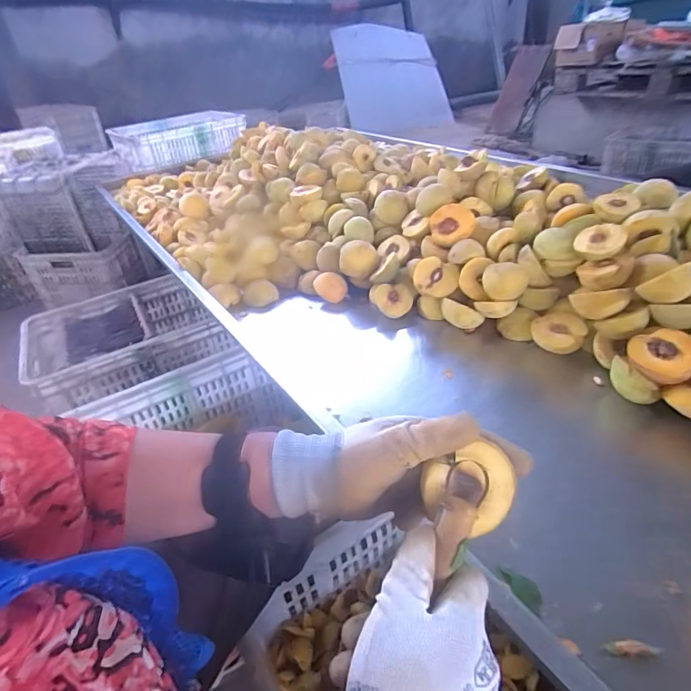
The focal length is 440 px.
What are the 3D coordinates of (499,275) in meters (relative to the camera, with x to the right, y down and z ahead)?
(0.231, -0.106, 0.667)

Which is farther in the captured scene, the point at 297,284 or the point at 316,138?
the point at 316,138

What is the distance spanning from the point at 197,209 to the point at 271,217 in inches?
10.71

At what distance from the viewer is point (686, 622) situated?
1.170 ft

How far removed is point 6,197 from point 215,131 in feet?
2.501

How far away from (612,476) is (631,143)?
2211 millimetres

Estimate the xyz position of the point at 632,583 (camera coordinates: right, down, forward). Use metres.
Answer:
(0.250, 0.207, 0.385)

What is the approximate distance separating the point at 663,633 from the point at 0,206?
6.085 feet

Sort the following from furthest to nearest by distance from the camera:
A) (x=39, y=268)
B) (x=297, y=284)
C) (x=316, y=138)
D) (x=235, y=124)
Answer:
(x=235, y=124) → (x=39, y=268) → (x=316, y=138) → (x=297, y=284)

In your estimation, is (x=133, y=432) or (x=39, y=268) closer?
(x=133, y=432)

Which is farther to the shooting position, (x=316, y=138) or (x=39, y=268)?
(x=39, y=268)

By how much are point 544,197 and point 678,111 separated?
1860 millimetres

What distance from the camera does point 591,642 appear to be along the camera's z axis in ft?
1.156

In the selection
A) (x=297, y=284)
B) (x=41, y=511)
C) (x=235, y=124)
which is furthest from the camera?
(x=235, y=124)

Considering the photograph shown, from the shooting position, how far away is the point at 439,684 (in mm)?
218

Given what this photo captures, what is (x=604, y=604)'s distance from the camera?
14.62 inches

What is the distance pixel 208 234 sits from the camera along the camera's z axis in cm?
105.8

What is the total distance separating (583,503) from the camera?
0.456m

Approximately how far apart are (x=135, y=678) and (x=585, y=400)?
1.854ft

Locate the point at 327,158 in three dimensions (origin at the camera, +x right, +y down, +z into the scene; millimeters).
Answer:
(-45, -457, 1077)

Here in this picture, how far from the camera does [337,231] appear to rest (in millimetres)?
898

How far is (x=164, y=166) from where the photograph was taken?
5.414 ft

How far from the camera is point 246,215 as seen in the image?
41.26 inches
